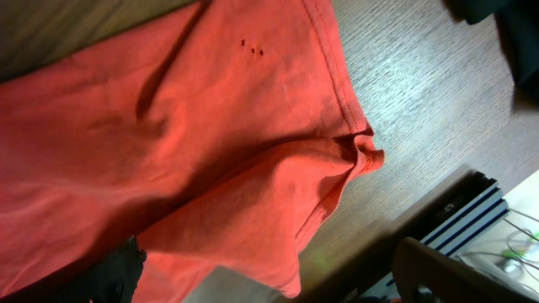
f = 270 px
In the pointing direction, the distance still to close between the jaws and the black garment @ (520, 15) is 170 mm.
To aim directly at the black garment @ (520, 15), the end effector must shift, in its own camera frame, up.
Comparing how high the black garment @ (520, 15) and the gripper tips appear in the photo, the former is higher.
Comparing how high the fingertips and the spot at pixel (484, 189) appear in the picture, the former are lower.
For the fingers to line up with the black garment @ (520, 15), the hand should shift 200 mm to the right.
